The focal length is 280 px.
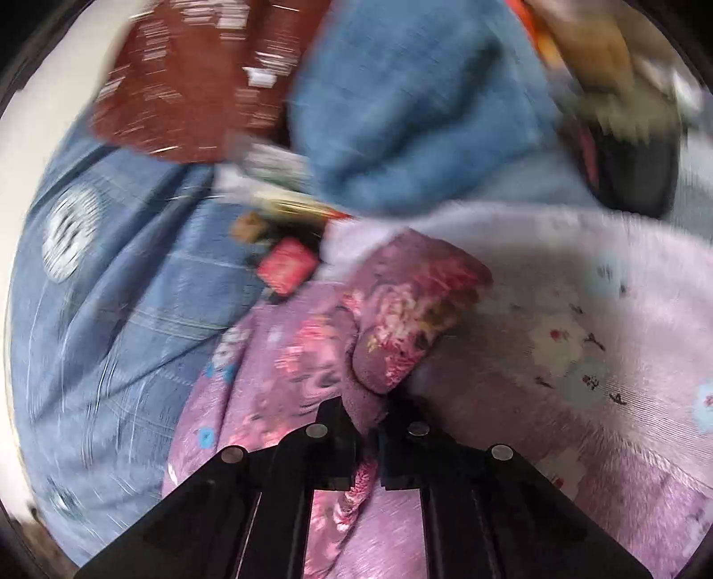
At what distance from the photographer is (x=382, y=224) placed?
0.165 meters

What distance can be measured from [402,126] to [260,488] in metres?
0.147

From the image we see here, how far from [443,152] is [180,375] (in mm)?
322

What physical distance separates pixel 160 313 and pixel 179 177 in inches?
6.06

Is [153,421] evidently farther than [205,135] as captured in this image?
Yes

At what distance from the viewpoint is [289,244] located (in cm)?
23.7

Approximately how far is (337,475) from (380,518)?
0.051 metres

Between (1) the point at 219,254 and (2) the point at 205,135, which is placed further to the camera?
(1) the point at 219,254

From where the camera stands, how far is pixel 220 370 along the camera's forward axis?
0.782 ft

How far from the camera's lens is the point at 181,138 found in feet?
0.636

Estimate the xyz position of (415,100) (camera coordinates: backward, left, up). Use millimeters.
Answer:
(-91, -23, 87)

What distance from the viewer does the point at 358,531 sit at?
0.311 feet

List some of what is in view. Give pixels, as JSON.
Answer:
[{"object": "flowered purple bedspread", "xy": [602, 347]}]

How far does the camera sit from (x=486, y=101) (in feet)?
0.301

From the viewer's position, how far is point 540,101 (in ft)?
0.255

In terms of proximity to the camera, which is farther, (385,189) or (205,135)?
(205,135)

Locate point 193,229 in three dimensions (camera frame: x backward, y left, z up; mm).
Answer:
(-247, 182, 82)

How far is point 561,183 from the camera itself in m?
0.100
